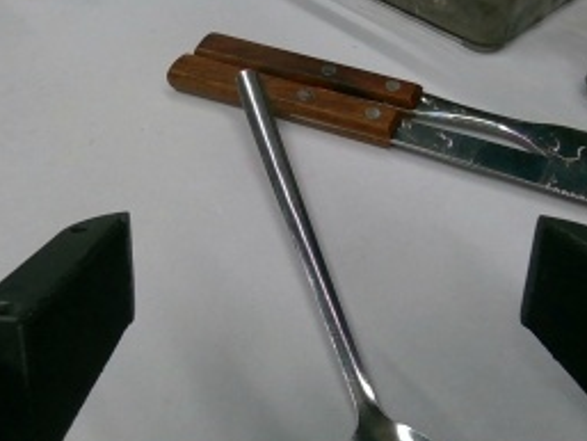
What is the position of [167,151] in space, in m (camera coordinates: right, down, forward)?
(-0.048, -0.026, 0.188)

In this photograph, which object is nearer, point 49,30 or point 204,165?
point 204,165

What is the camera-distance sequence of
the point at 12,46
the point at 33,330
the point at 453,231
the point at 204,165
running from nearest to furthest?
the point at 33,330, the point at 453,231, the point at 204,165, the point at 12,46

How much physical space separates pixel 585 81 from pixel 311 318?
146 mm

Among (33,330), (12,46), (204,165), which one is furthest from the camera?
(12,46)

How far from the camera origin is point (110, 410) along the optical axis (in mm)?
130

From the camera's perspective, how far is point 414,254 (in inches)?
6.08

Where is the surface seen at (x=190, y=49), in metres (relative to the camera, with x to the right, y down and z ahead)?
(-0.049, -0.081, 0.229)

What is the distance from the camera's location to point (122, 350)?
0.14 metres

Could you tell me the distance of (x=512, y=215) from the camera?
6.34 inches

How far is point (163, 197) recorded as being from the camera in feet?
0.57

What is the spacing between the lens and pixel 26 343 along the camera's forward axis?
60 mm

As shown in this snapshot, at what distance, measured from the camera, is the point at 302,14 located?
0.793ft

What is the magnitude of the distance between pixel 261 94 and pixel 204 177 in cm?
4.0

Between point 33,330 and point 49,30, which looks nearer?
point 33,330

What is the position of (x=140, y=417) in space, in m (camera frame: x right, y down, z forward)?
(-0.039, 0.050, 0.128)

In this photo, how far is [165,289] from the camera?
15.1 centimetres

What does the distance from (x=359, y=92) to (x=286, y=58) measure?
0.04m

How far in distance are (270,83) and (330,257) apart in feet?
0.26

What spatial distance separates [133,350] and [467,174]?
0.400 feet

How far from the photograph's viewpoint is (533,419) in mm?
124

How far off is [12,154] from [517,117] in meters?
0.20
